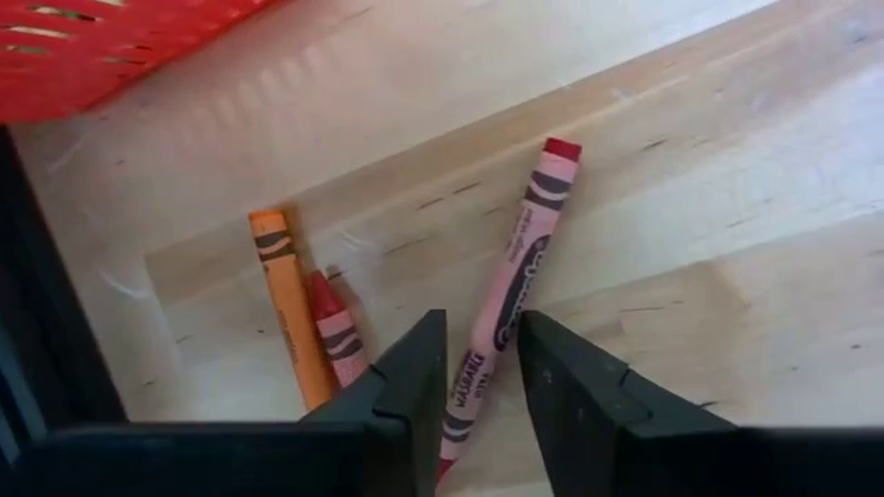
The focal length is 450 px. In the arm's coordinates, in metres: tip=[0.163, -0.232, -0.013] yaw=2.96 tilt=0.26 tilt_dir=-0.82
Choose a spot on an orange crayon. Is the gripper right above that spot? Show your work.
Orange crayon: pixel (274, 242)
Going straight down, the gripper lands at: (487, 330)
Error right in the picture ≈ -0.056 m
Error up in the picture ≈ 0.020 m
Picture right, in the arm's axes = (cos(yaw), sin(yaw)) = (cos(2.96), sin(2.96)) = (-0.984, 0.181)
Picture up, in the arm's axes = (-sin(yaw), cos(yaw)) = (-0.181, -0.984)
Move = error right × picture right + error up × picture up = -0.056 × (-0.984, 0.181) + 0.020 × (-0.181, -0.984) = (0.051, -0.030) m
New position = tip + move = (0.163, -0.232) + (0.051, -0.030) = (0.214, -0.262) m
Distance to move = √(0.051² + (-0.030)²) = 0.059 m
Lined up (within 0.02 m)? 0.059 ≥ 0.02, so no
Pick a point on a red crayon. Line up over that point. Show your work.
Red crayon: pixel (346, 351)
Going straight down, the gripper lands at: (487, 330)
Error right in the picture ≈ -0.036 m
Error up in the picture ≈ -0.007 m
Picture right, in the arm's axes = (cos(yaw), sin(yaw)) = (cos(2.96), sin(2.96)) = (-0.984, 0.181)
Picture up, in the arm's axes = (-sin(yaw), cos(yaw)) = (-0.181, -0.984)
Move = error right × picture right + error up × picture up = -0.036 × (-0.984, 0.181) + (-0.007) × (-0.181, -0.984) = (0.037, 0.000) m
New position = tip + move = (0.163, -0.232) + (0.037, 0.000) = (0.200, -0.232) m
Distance to move = √(0.037² + 0.000²) = 0.037 m
Lined up already (within 0.02 m)? 0.037 ≥ 0.02, so no
